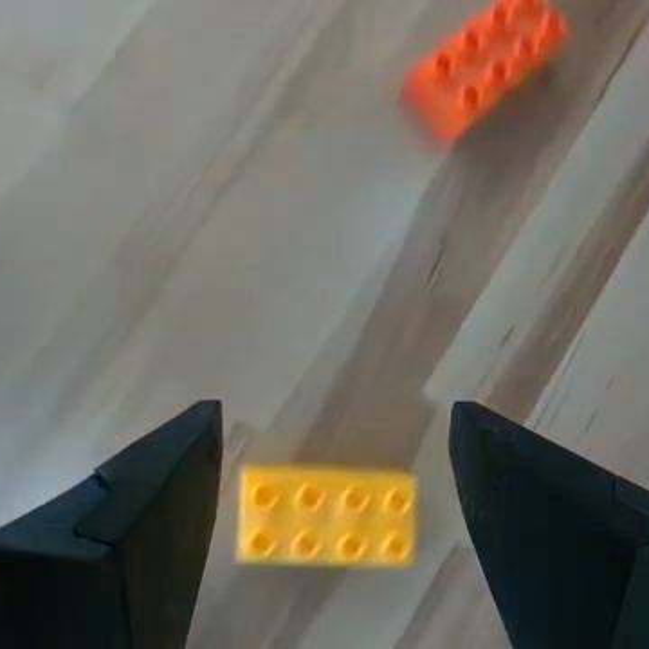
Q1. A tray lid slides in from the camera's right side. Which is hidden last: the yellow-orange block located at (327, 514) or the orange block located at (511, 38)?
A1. the yellow-orange block

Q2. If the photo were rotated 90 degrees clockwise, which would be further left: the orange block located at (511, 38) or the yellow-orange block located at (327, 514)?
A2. the yellow-orange block

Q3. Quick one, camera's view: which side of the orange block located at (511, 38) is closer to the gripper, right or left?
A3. left

